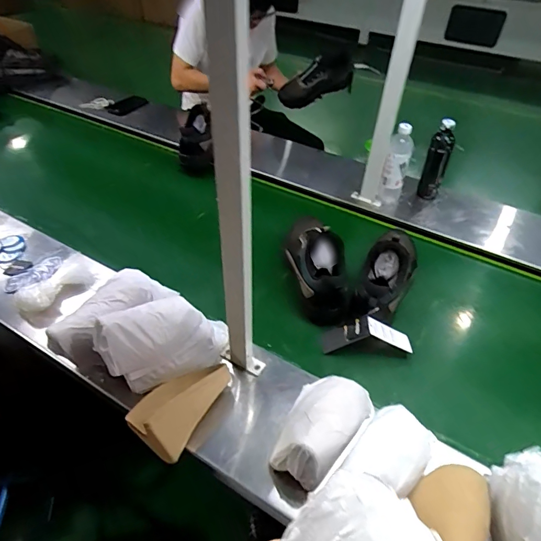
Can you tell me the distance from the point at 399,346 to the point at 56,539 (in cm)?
114.9

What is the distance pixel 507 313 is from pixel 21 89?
6.634 feet

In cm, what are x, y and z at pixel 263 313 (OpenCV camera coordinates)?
(-1.5, 9.7, 89.8)

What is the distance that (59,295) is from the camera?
0.899 m

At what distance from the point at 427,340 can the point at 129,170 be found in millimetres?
1116

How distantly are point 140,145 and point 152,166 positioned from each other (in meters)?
0.116

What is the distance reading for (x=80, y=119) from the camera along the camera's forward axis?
1.607 meters

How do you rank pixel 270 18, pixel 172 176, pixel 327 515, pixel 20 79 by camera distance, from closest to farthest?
pixel 327 515 → pixel 172 176 → pixel 270 18 → pixel 20 79

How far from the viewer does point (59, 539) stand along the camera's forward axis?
1.177m

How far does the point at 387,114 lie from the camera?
995mm

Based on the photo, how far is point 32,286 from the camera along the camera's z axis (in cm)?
87.0

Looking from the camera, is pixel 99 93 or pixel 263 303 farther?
pixel 99 93

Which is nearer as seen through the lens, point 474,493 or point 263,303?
point 474,493

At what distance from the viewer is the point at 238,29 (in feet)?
1.244

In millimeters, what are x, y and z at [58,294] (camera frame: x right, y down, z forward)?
(-474, 53, 897)

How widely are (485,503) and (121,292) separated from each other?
666 millimetres

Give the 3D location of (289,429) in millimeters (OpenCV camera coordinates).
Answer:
(30, 255, 643)

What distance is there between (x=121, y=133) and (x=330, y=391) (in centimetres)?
127.5

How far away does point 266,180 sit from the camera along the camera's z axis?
3.826 ft

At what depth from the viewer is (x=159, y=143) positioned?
144.4 centimetres

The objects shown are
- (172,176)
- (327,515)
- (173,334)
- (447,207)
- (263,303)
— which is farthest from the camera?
(172,176)

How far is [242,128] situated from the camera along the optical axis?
17.27 inches

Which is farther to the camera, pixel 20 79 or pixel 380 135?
pixel 20 79
